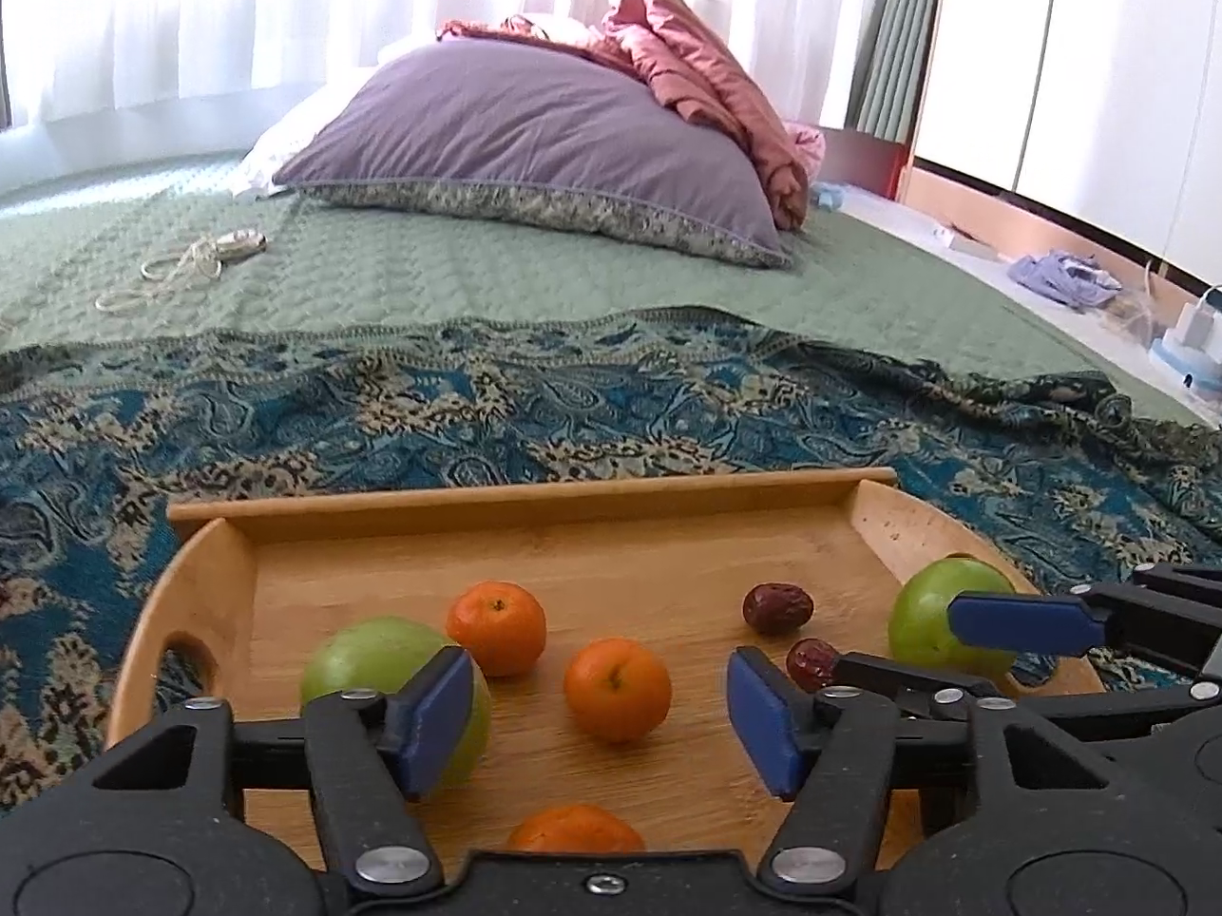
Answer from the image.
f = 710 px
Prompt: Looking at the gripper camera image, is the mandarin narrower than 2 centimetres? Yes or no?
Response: no

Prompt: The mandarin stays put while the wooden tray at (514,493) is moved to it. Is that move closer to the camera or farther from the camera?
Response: closer

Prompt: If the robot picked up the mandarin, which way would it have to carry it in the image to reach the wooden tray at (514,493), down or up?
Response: up

